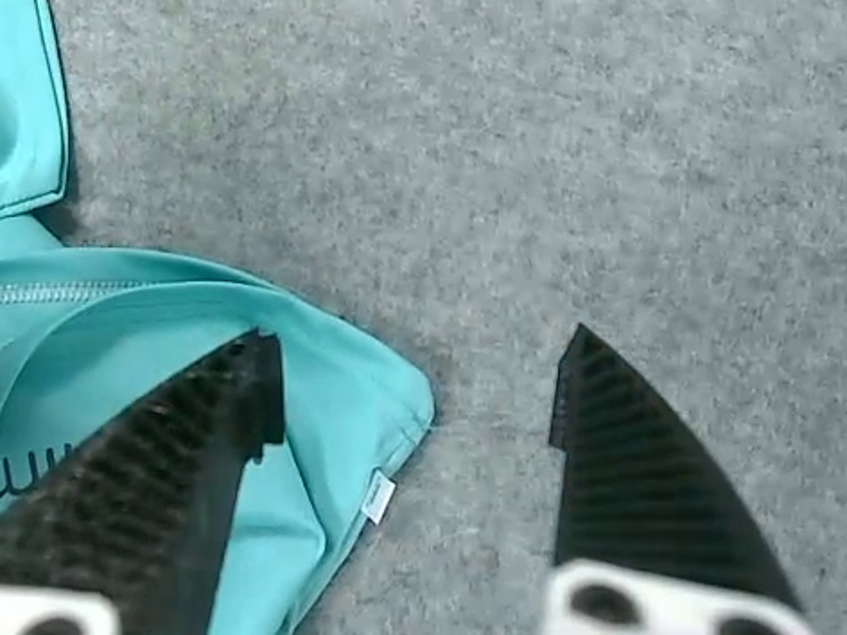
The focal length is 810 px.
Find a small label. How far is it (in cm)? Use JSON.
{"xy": [379, 492], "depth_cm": 28.5}
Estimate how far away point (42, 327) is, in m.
0.27
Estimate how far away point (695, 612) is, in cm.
7.5
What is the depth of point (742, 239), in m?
0.30
